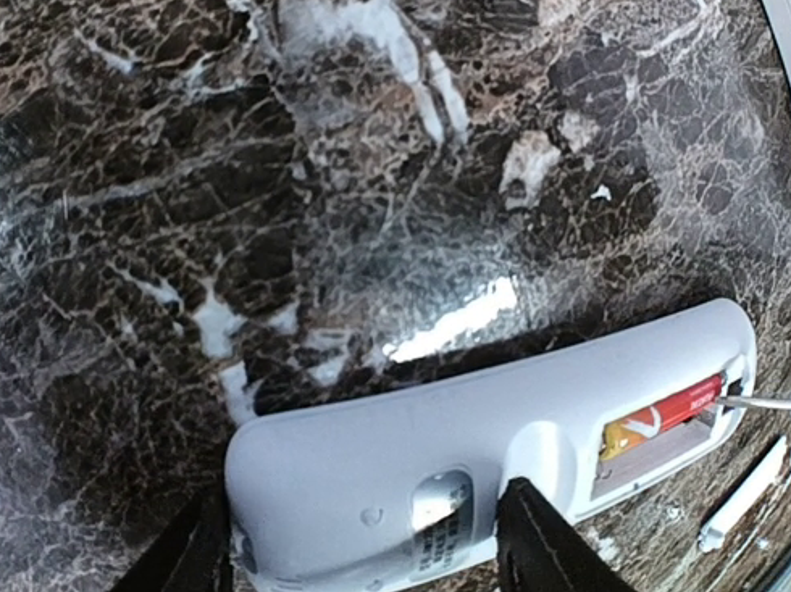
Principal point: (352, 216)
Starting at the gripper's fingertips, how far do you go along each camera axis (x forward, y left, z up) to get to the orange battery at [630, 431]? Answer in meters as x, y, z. (0.011, -0.058, 0.007)
